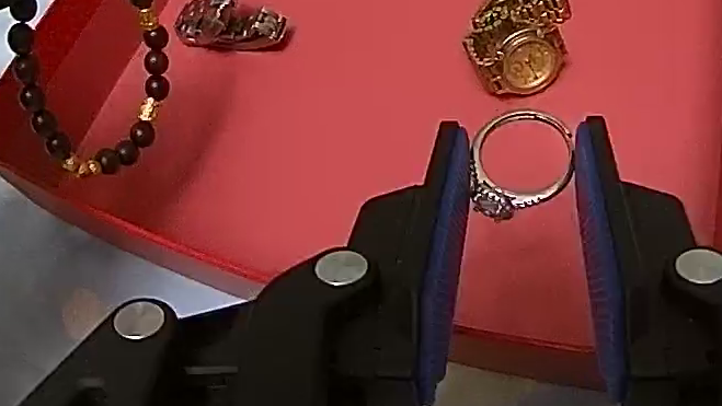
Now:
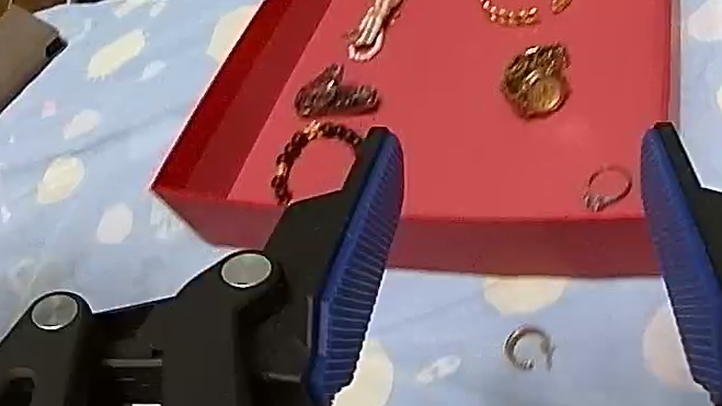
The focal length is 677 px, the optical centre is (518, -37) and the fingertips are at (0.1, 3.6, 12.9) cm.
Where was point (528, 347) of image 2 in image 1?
out of view
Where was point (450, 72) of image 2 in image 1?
[395, 6]
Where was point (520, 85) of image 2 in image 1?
[495, 46]
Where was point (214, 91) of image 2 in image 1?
out of view
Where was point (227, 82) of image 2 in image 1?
out of view
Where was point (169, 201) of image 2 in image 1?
out of view
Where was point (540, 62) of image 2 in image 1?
[527, 12]
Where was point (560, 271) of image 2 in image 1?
[523, 369]
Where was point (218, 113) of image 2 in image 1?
[72, 29]
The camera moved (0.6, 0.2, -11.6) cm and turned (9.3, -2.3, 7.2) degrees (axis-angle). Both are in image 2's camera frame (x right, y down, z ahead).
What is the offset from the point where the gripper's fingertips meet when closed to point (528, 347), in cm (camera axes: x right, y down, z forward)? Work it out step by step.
Same point in image 1: out of view, so can't triangulate
Estimated depth ~ 22.5 cm
Right of the camera ~ 0.3 cm
Down from the camera ~ 14.5 cm
From the fingertips = (right, down, depth) - fingertips = (0.3, 14.5, 22.5) - (0.1, 3.6, 12.9) = (0.2, 10.9, 9.6) cm
Would the fingertips close on that exact spot? no
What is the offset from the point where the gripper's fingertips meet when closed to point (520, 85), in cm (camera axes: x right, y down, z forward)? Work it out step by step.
Same point in image 1: (495, 46)
Lens distortion: small
Without the rotation = (495, 46) rotated by (-9.3, 2.3, -7.2) degrees = (540, 161)
Disparity in y = 161 - 85 = 76 px
Pixels from centre = 161 - (-37) = 198 px
Depth = (focal length * move down - pixels from centre * move ahead) / disparity = (677 * 0.2 - 198 * (-11.6)) / 76 = (135.4 - (-2296.8)) / 76 = 2432.2 / 76 = 32.0 cm
Right of the camera = (x - centre x) * depth / focal length = (520 - 518) * 32.0 / 677 = 0.1 cm
Down from the camera = (y - centre y) * depth / focal length = (85 - (-37)) * 32.0 / 677 = 5.8 cm
From the fingertips = (right, down, depth) - fingertips = (0.1, 5.8, 32.0) - (0.1, 3.6, 12.9) = (0.0, 2.2, 19.1) cm
Would the fingertips close on that exact spot? no
